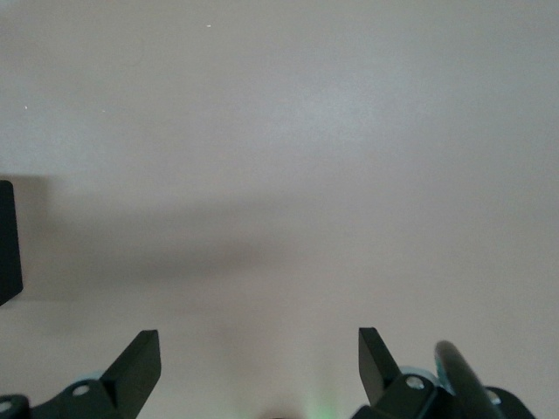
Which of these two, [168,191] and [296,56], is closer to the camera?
[296,56]

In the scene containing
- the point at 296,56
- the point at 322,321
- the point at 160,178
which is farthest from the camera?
the point at 322,321

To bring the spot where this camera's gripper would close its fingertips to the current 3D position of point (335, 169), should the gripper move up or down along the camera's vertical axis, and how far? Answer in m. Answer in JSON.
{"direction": "up", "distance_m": 0.135}

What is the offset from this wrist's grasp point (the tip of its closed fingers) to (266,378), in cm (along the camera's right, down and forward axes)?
(-2.0, 28.6, 53.0)

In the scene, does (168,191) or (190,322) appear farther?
(190,322)

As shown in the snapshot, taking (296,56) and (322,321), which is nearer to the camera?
(296,56)

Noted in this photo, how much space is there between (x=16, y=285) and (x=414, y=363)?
2.617 ft

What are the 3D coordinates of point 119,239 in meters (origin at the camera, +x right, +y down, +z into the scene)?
(-0.313, 0.055, 0.647)

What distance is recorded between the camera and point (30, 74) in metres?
0.60

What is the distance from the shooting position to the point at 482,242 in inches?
25.17

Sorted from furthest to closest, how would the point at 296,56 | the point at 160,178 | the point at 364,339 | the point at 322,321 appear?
the point at 322,321 > the point at 160,178 > the point at 296,56 > the point at 364,339

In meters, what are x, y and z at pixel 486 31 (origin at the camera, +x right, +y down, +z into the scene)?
(0.353, -0.308, 0.575)

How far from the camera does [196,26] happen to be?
22.85 inches

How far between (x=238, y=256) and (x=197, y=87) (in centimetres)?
31.7

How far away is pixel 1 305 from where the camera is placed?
0.62 metres

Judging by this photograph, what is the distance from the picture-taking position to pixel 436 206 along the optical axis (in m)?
0.63

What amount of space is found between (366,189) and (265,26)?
33.7cm

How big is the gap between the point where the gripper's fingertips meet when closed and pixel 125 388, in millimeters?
64

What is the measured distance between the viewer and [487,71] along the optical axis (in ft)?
1.92

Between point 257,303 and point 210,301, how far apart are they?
0.300 ft

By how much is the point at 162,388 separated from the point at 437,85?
31.37 inches

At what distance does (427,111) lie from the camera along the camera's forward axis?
0.60 metres

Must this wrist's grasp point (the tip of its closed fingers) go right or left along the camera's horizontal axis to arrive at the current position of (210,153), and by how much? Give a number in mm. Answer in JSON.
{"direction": "left", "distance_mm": 120}

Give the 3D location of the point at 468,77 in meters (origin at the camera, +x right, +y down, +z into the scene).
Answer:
(0.328, -0.235, 0.588)

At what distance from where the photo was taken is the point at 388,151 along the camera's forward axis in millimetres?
613

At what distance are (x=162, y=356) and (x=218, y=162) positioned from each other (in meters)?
0.41

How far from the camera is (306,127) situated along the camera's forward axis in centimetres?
60.7
